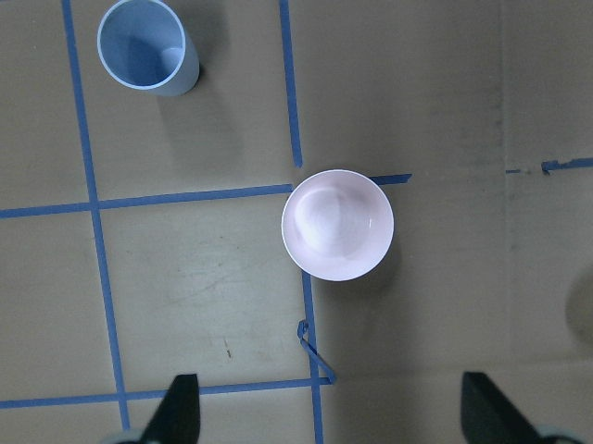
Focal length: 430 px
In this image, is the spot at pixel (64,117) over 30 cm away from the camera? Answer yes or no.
Yes
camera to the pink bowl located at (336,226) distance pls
49.8 cm
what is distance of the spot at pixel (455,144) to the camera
48.6 cm
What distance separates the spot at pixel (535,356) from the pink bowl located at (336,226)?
29.1 cm
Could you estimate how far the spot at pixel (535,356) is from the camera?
51.9 cm
